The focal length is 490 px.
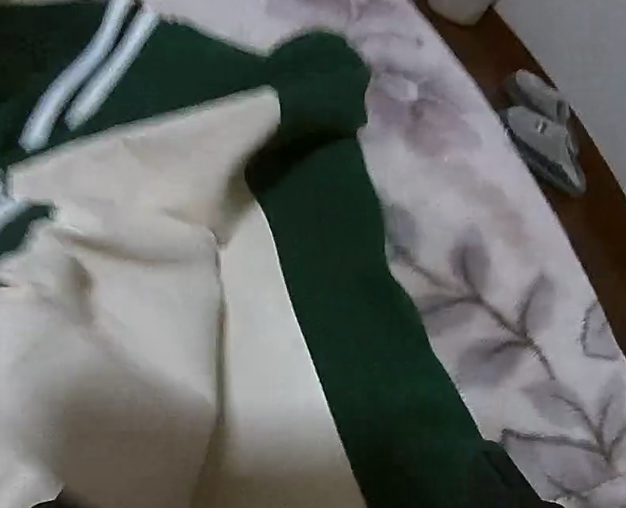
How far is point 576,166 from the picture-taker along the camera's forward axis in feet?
3.77

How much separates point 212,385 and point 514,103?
132.0 centimetres

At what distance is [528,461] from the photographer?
0.23 metres

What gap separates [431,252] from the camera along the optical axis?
0.913 ft

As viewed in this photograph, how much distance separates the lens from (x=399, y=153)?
0.31 metres

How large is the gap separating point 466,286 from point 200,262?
0.15 meters

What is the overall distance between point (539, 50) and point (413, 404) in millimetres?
1448

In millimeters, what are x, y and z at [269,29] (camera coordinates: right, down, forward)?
(-31, -174, 346)

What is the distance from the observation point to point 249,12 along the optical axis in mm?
353

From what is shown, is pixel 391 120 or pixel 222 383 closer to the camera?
pixel 222 383

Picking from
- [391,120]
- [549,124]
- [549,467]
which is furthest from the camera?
[549,124]

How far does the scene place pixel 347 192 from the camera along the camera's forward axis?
254 millimetres

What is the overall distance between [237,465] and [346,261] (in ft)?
0.35

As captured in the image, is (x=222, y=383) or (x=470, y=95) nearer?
(x=222, y=383)

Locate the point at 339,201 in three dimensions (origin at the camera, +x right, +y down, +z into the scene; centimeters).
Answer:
(1.4, -2.7, 25.0)

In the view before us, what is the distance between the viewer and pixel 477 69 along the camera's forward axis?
136.1cm

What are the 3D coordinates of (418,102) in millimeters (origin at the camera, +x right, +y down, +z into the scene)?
(76, -111, 338)

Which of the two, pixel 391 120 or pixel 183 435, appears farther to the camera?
pixel 391 120

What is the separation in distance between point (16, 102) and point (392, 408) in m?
0.27

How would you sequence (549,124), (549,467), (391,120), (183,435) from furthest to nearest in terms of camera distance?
(549,124) > (391,120) > (549,467) > (183,435)

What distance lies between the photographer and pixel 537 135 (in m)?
1.15

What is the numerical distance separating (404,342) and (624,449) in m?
0.17

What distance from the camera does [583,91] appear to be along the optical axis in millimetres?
1191
